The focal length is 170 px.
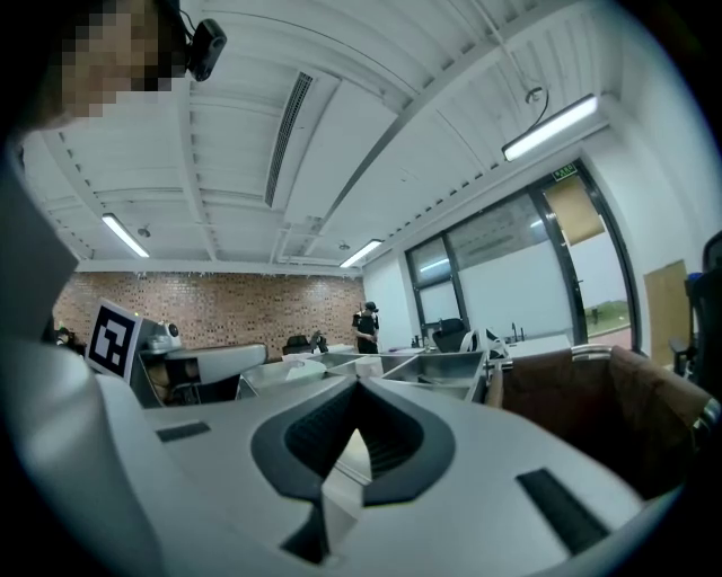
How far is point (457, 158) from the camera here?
68.78 inches

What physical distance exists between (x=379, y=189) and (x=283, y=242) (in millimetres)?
1772

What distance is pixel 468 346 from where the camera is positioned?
1415 millimetres

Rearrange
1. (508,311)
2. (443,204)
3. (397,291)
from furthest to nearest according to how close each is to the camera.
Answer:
(397,291), (443,204), (508,311)

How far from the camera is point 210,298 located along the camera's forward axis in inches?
103.45

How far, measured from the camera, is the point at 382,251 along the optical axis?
145.64 inches

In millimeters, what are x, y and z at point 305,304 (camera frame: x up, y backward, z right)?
(-400, -3581, -1237)

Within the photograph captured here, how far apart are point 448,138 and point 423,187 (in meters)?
0.842

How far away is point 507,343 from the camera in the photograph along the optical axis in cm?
198.3

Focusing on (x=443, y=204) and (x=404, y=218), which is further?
(x=404, y=218)

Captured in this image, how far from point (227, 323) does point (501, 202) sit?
5.273 meters

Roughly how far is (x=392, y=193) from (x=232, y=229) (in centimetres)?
260.7

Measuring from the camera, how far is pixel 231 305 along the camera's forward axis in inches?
110.88

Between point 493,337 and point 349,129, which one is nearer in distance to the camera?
point 349,129

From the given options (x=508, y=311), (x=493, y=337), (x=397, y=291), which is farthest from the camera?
(x=397, y=291)

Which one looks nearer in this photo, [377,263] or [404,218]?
[404,218]

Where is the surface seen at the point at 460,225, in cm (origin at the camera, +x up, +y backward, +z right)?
(109.8, -274.2, 178.6)

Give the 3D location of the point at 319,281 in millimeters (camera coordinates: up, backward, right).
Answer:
(124, -3911, -990)

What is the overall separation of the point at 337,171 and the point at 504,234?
2603 mm

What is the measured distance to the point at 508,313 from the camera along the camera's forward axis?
6.874 ft

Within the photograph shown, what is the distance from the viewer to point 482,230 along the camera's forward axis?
2455 millimetres

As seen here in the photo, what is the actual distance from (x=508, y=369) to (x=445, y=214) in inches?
114.69

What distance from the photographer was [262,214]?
2.248 meters
